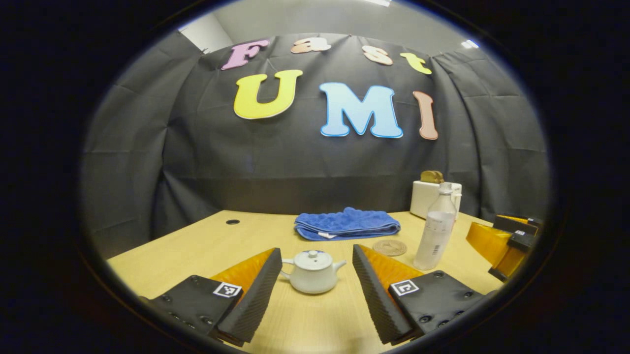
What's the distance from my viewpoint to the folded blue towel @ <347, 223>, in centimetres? 49.5 cm.
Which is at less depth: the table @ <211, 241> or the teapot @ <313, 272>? The teapot.
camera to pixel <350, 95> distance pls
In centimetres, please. 63.5 cm.
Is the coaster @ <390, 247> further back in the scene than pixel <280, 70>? No.
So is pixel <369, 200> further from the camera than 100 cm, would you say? No.
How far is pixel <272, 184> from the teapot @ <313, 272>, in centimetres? 51.2 cm.
